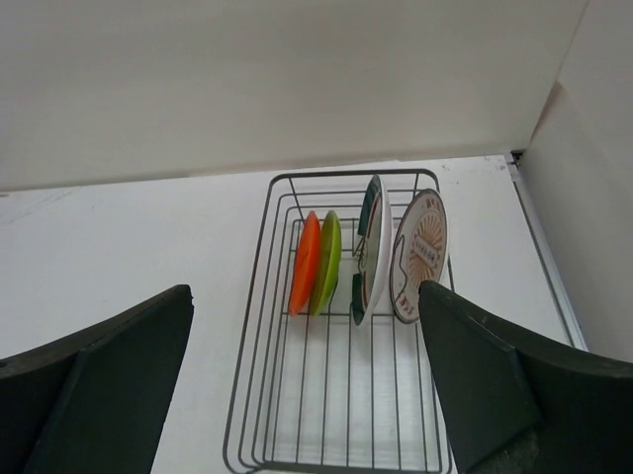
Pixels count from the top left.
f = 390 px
Work out how far pixel (x=287, y=231) is from the dish rack at (x=326, y=394). In centimeters, please. Roughly is fine. If it isn't there, say "absent". -> 28 cm
